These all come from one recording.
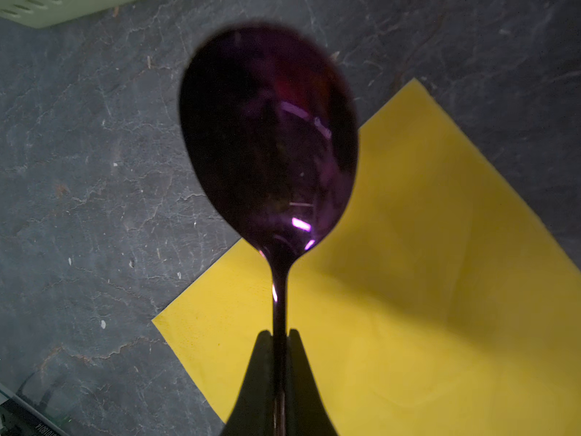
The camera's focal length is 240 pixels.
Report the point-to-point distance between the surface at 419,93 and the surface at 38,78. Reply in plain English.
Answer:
Roughly 10.6 in in a straight line.
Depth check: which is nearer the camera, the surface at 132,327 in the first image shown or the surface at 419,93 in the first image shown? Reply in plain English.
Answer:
Closer: the surface at 419,93 in the first image shown
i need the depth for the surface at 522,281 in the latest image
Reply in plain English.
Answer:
It's about 3.9 in away.
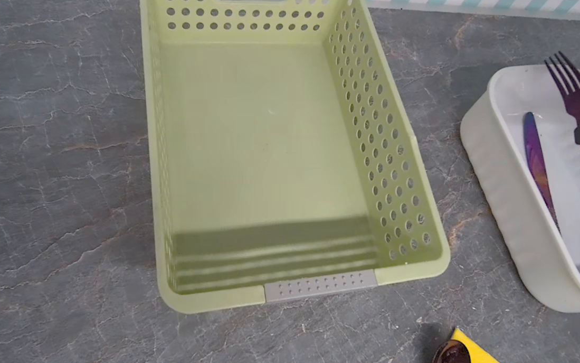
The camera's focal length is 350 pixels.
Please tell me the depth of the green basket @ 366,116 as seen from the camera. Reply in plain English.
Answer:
About 14.1 in from the camera.
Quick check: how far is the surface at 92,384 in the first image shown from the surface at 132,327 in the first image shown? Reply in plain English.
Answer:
Looks like 3.9 in.
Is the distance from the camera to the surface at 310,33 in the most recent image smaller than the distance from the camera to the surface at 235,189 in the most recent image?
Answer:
no
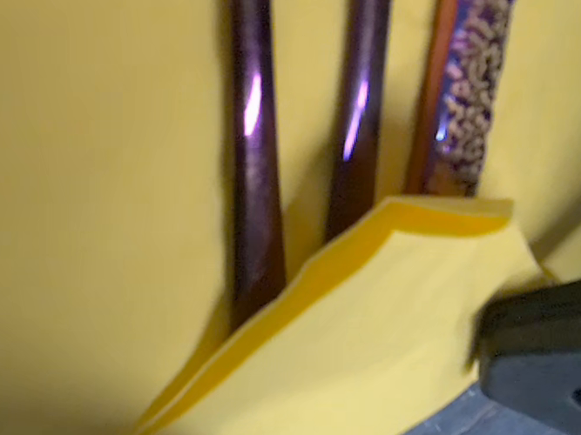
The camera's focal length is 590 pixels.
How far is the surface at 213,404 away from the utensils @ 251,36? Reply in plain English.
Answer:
Roughly 1.9 in.
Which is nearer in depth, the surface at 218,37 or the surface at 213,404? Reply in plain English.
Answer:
Pretty sure it's the surface at 218,37.
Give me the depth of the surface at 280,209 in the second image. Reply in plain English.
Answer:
Roughly 13.3 in from the viewpoint.
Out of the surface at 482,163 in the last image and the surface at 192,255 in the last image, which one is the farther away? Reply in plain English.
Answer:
The surface at 482,163 in the last image sits farther back.
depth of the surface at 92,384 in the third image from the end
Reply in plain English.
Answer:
The surface at 92,384 in the third image from the end sits about 9.0 in away.
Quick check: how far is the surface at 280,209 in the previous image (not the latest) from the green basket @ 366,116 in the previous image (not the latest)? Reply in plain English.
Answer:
It comes to 4.7 in.
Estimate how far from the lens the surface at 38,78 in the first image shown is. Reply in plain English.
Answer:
Roughly 7.1 in from the viewpoint.
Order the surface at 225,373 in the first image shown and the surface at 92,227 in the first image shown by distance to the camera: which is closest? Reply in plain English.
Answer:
Should be the surface at 225,373 in the first image shown.
